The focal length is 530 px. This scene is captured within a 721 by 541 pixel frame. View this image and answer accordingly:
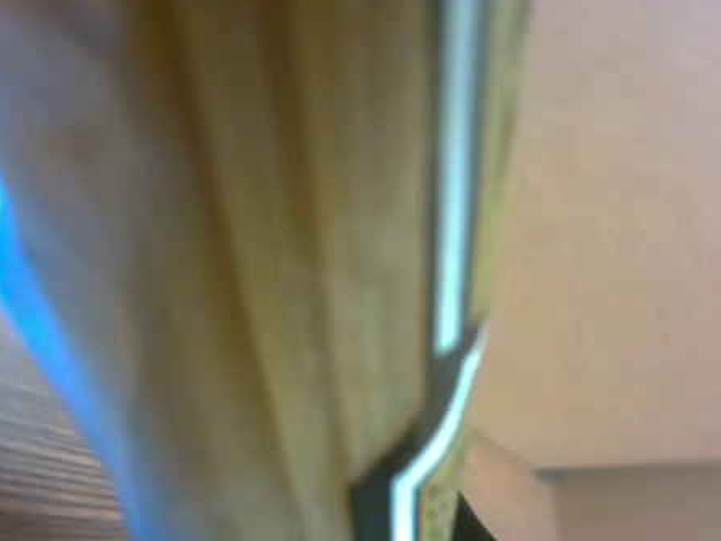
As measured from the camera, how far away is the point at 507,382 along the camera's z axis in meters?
0.485

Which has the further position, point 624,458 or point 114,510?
point 624,458

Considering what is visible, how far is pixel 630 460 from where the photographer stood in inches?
25.73

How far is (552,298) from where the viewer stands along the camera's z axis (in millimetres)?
372

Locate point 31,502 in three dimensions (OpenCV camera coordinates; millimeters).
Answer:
(-131, 92, 202)

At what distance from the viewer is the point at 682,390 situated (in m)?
0.480

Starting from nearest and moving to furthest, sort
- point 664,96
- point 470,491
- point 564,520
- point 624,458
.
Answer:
point 664,96, point 470,491, point 624,458, point 564,520

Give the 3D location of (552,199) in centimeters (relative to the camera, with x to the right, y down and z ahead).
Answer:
(10.4, -3.9, 29.1)

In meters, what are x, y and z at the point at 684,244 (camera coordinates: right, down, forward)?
(0.188, -0.015, 0.316)

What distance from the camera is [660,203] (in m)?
0.289

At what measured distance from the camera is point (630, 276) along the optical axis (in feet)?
1.136

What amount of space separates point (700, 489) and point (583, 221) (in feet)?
1.739

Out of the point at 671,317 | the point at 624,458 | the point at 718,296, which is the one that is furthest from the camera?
the point at 624,458

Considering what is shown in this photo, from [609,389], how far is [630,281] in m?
0.177

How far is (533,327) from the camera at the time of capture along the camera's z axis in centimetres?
40.7

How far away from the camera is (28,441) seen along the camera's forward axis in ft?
0.678

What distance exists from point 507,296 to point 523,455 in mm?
367

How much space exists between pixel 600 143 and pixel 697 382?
0.308m

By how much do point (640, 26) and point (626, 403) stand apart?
403 millimetres

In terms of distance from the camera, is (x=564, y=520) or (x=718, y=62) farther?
(x=564, y=520)

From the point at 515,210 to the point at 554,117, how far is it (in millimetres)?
64

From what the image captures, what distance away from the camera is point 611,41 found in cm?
21.4

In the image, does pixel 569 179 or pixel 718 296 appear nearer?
pixel 569 179
